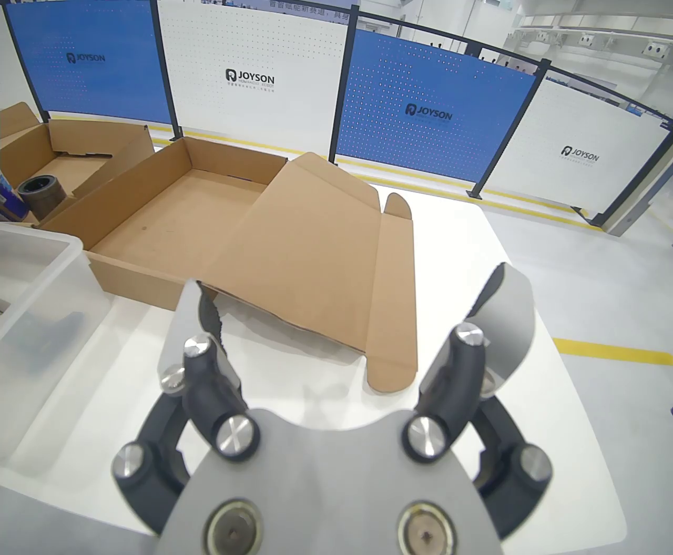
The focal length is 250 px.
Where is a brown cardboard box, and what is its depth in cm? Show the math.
Pixel: (297, 239)
Endpoints: (106, 184), (415, 297)
Size in the image = sqrt((415 - 106)^2 + (297 - 184)^2) = 329 px
Actual size ≈ 48.4 cm
Depth = focal length * actual size / size in the image = 250 * 48.4 / 329 = 36.8 cm
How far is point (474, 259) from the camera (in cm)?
45.8
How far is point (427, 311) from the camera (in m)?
0.361
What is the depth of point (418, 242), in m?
0.467
